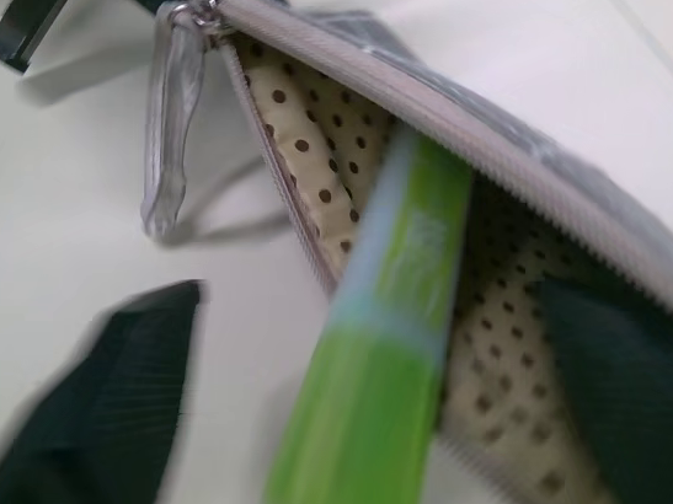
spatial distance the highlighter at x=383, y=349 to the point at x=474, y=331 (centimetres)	3
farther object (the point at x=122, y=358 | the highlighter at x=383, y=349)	highlighter at x=383, y=349
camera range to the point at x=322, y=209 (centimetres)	11
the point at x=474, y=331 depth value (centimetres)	11
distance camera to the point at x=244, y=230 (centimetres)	17
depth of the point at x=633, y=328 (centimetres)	7
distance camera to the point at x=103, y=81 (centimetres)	18
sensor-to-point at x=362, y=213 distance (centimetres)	11
